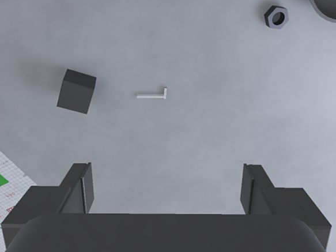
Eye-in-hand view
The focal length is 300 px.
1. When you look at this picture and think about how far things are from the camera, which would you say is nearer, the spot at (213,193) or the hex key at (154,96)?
The hex key at (154,96)
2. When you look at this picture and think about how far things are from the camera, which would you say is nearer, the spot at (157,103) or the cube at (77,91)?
The cube at (77,91)
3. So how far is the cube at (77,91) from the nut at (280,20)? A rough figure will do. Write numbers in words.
Two hundred nine millimetres
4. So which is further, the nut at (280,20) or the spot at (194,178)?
The spot at (194,178)
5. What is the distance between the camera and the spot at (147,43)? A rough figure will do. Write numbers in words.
Two hundred ninety-eight millimetres
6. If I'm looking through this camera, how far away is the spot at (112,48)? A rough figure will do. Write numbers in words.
Two hundred ninety-seven millimetres
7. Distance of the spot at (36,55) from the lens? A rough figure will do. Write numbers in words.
Two hundred ninety-two millimetres
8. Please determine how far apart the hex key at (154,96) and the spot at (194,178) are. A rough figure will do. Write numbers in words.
One hundred forty millimetres
